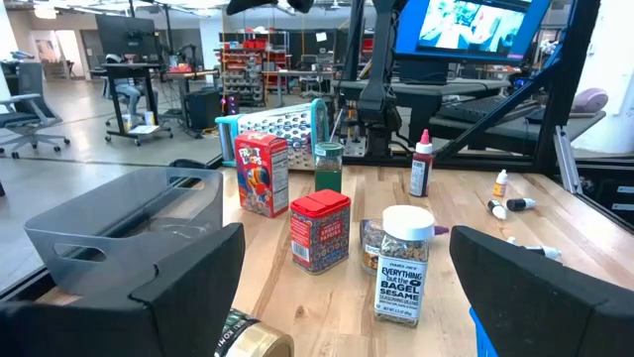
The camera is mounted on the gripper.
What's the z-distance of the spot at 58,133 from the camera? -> 338.1 cm
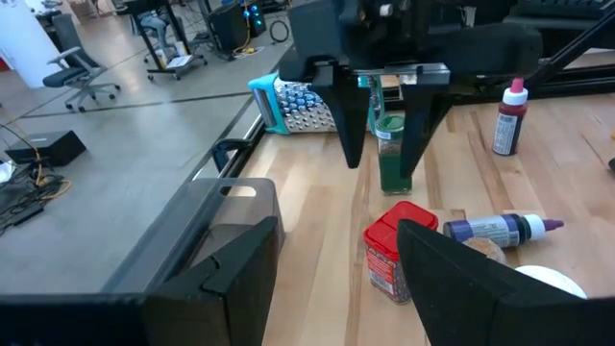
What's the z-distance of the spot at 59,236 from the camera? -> 191.4 cm
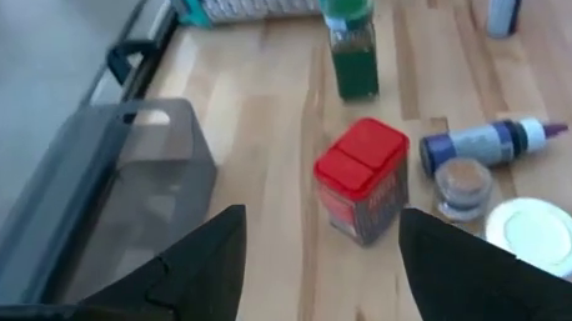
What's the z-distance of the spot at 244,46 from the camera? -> 53.8 cm
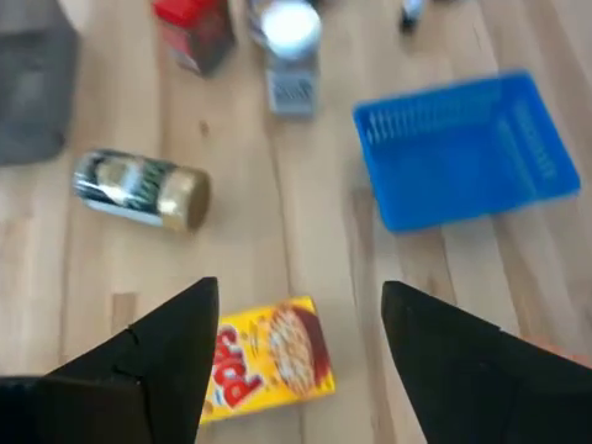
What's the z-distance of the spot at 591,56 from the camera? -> 38.9 cm
